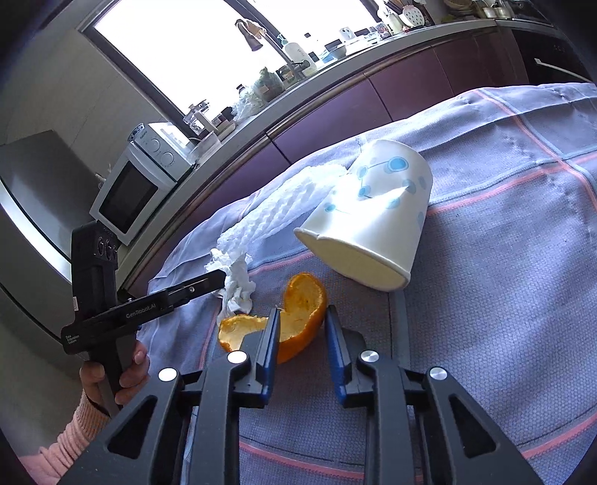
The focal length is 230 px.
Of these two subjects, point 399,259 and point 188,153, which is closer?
point 399,259

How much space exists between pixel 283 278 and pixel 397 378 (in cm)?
13.2

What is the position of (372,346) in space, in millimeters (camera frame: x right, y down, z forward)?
(37, 46, 109)

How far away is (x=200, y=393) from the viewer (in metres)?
0.063

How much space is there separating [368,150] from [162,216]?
622mm

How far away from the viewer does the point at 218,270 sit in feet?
0.698

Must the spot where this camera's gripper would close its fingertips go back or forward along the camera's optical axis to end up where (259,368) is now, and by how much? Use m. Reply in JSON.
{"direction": "back", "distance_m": 0.052}

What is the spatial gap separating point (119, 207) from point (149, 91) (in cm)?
68.6

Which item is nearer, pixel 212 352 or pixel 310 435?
pixel 310 435

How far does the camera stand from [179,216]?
0.585m

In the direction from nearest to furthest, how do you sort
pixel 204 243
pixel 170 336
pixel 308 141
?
pixel 170 336 → pixel 204 243 → pixel 308 141

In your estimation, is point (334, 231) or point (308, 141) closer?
point (334, 231)

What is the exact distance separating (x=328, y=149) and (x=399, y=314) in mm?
218

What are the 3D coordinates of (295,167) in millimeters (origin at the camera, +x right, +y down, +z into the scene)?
(-6, -117, 278)

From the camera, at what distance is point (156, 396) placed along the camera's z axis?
0.174 feet

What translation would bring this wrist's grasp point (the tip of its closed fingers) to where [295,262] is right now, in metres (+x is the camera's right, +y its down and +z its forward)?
(-0.005, -0.033, 0.060)

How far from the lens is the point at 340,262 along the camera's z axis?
0.412 feet

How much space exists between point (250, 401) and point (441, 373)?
0.222 ft

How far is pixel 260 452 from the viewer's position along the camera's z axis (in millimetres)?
100

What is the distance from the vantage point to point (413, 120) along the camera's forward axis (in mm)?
195

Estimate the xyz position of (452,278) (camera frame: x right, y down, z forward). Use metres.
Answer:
(0.080, 0.010, 0.100)

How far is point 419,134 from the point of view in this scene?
0.568 ft

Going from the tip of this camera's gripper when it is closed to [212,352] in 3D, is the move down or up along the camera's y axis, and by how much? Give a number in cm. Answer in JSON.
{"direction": "down", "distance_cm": 4.8}

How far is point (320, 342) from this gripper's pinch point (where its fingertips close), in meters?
0.017

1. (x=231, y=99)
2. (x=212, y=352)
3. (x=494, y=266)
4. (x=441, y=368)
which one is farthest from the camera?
(x=231, y=99)

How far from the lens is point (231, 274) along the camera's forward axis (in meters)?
0.196

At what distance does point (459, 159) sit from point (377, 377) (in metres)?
0.171
